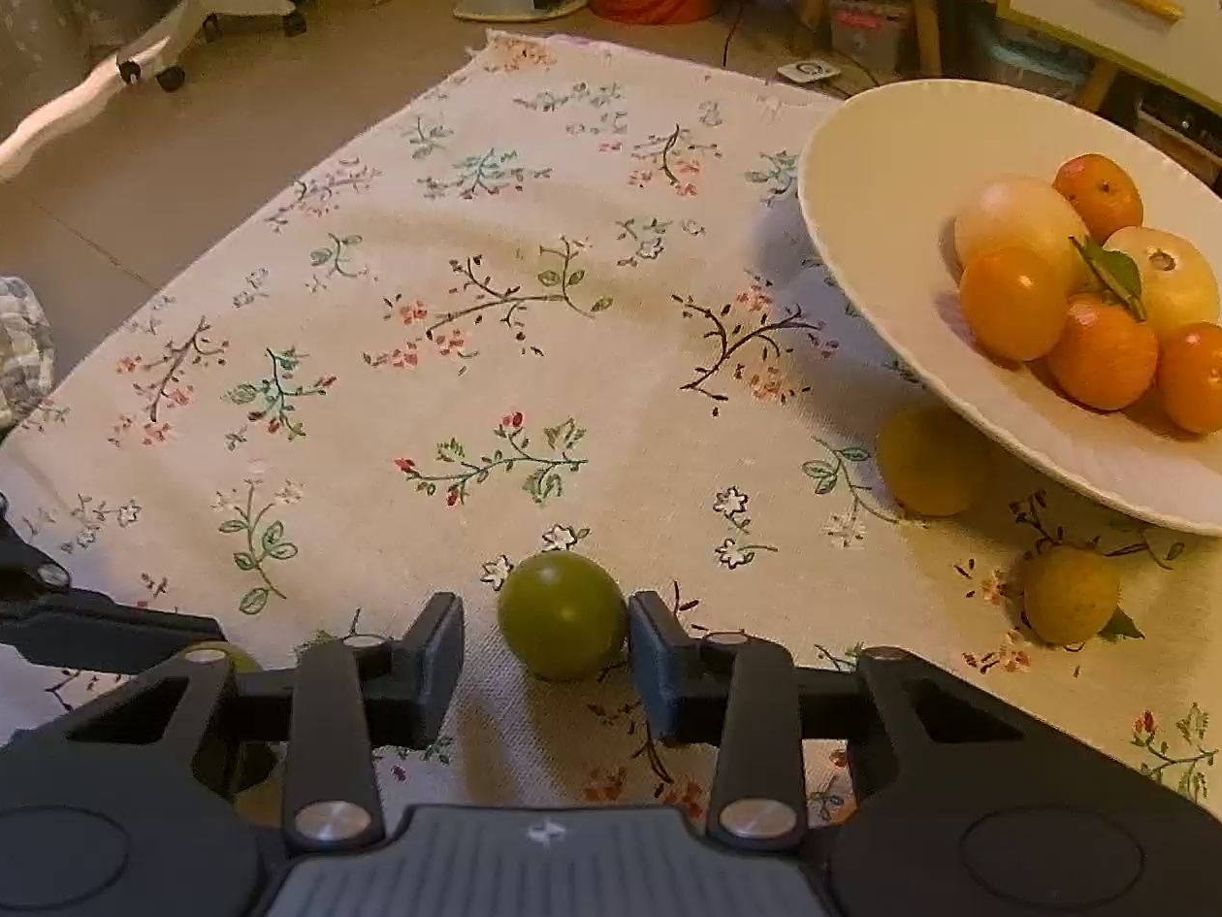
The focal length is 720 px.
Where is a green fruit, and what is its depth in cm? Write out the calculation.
Location: (558, 604)
Opposite edges: (556, 551), (566, 679)
Size in the image = sqrt((566 - 556)^2 + (679 - 551)^2) = 128 px
Real size ≈ 2.9 cm
Depth = focal length * real size / size in the image = 720 * 2.9 / 128 = 16.3 cm
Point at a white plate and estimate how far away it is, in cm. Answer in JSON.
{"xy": [886, 170], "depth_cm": 21.9}
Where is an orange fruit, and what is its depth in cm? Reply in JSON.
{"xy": [1102, 358], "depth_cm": 15.8}
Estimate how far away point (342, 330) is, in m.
0.242
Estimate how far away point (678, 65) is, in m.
0.340
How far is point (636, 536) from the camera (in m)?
0.185
